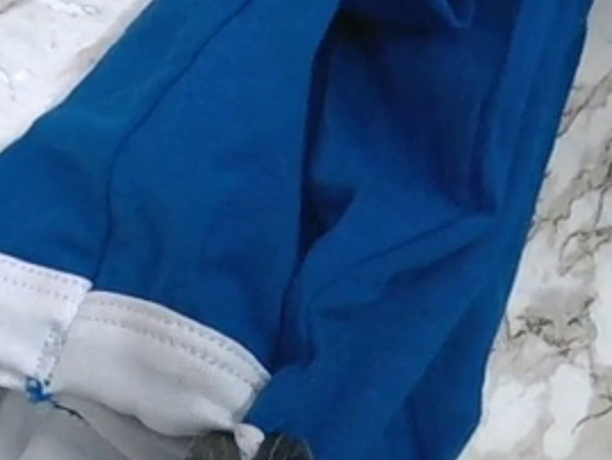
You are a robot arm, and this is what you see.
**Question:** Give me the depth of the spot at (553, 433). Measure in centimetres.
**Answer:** Around 23.2 centimetres.

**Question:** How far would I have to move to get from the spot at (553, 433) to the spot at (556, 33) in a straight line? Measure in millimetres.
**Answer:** My estimate is 104 millimetres.

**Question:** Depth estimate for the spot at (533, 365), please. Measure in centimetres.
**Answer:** I'd estimate 23.6 centimetres.

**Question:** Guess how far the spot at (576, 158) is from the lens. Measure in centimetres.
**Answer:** Maybe 26.4 centimetres.

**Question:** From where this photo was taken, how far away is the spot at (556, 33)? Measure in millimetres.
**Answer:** Around 190 millimetres.

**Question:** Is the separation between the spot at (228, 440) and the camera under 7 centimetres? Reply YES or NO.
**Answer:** NO

